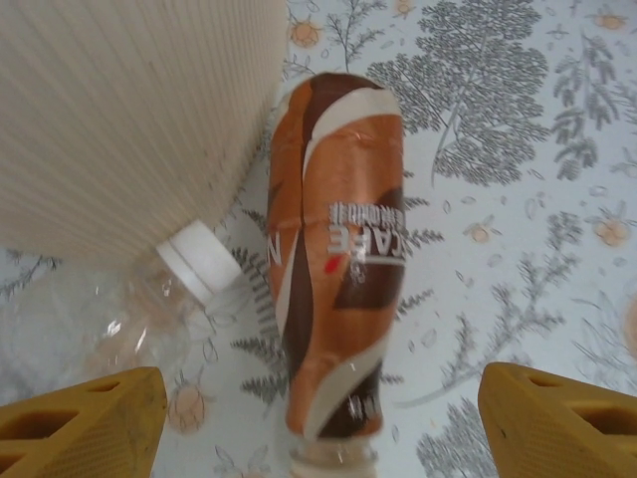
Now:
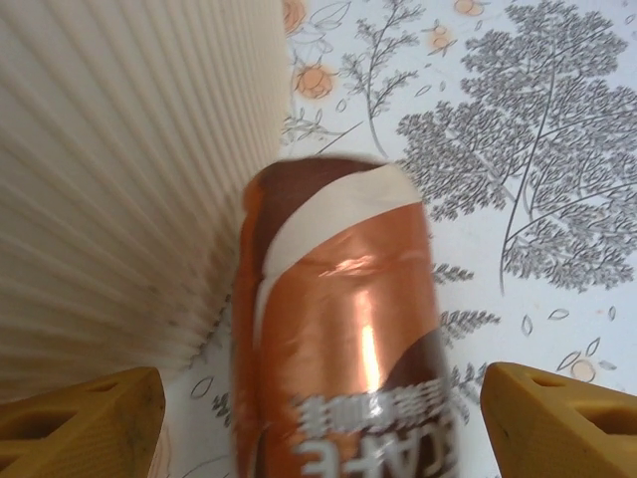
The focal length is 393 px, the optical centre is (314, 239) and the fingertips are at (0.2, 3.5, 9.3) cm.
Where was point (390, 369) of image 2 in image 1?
[379, 196]
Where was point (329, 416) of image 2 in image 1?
[346, 212]
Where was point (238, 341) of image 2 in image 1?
[289, 179]
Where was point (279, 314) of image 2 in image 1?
[320, 159]
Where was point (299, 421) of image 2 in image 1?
[329, 213]
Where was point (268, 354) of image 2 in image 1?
[312, 180]
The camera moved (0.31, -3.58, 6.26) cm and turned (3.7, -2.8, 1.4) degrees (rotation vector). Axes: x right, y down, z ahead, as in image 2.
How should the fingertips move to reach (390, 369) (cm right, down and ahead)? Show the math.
In image 1: (379, 196)
Lens distortion: small
Without the rotation = (379, 196) rotated by (-3.7, 2.8, -1.4) degrees = (398, 219)
Disparity in y = 219 - 369 = -150 px
Pixels from centre = 219 - 239 = -20 px
Depth = (focal length · move down - pixels from centre · move ahead) / disparity = (393 · (-3.58) - (-20) · 6.26) / (-150) = (-1406.94 - (-125.2)) / (-150) = -1281.74 / (-150) = 8.5 cm
Right of the camera = (x - centre x) · depth / focal length = (390 - 314) · 8.5 / 393 = 1.6 cm
Down from the camera = (y - centre y) · depth / focal length = (369 - 239) · 8.5 / 393 = 2.8 cm
Offset = (right, down, depth) - fingertips = (1.6, 2.8, 8.5) - (0.2, 3.5, 9.3) = (1.4, -0.7, -0.8) cm
Would the fingertips close on that exact spot? yes
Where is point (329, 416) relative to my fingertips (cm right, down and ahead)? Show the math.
In image 1: (346, 212)
Lens distortion: small
Without the rotation = (346, 212) rotated by (-3.7, 2.8, -1.4) degrees = (365, 236)
Disparity in y = 236 - 416 = -180 px
Pixels from centre = 236 - 239 = -3 px
Depth = (focal length · move down - pixels from centre · move ahead) / disparity = (393 · (-3.58) - (-3) · 6.26) / (-180) = (-1406.94 - (-18.78)) / (-180) = -1388.16 / (-180) = 7.7 cm
Right of the camera = (x - centre x) · depth / focal length = (329 - 314) · 7.7 / 393 = 0.3 cm
Down from the camera = (y - centre y) · depth / focal length = (416 - 239) · 7.7 / 393 = 3.5 cm
Offset = (right, down, depth) - fingertips = (0.3, 3.5, 7.7) - (0.2, 3.5, 9.3) = (0.1, 0.0, -1.6) cm
Would the fingertips close on that exact spot? yes
